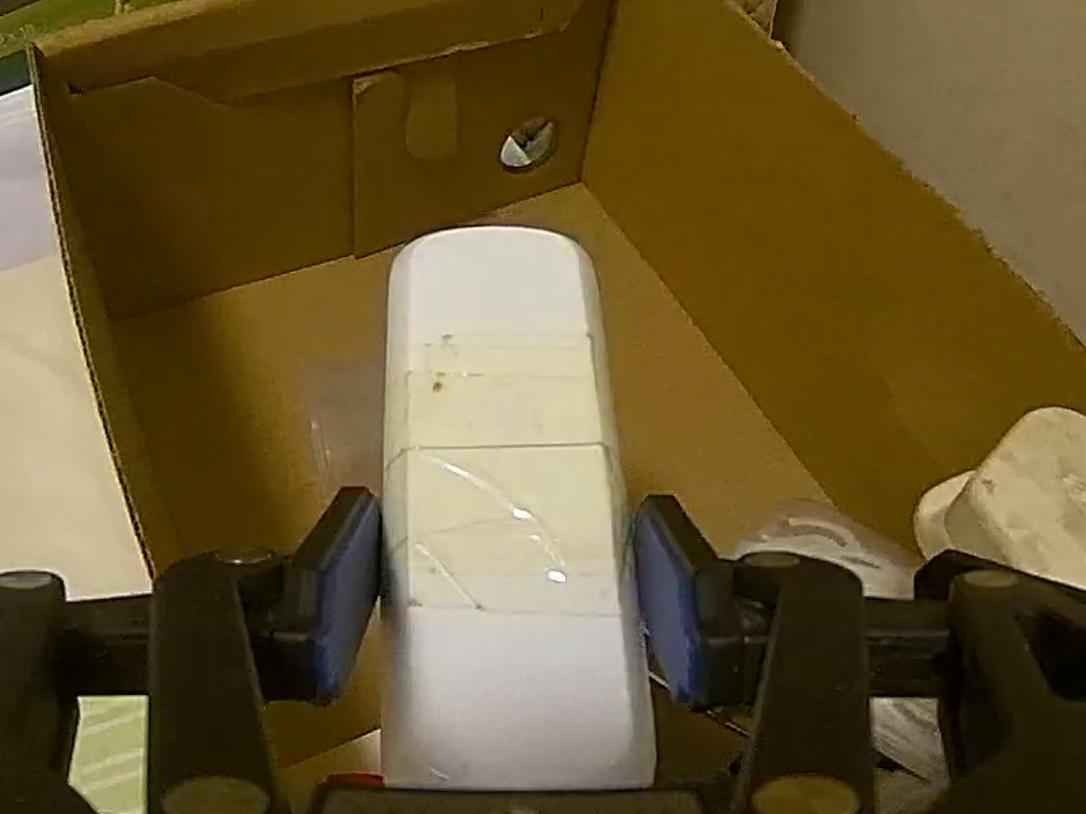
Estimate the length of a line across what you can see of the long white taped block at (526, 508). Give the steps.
Physical size: about 3.6 cm
Edge pixels: (384, 508), (624, 508)
Size in pixels = 624 - 384 = 240 px
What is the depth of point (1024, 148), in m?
0.73
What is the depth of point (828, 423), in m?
0.33
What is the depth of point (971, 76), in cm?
75.3
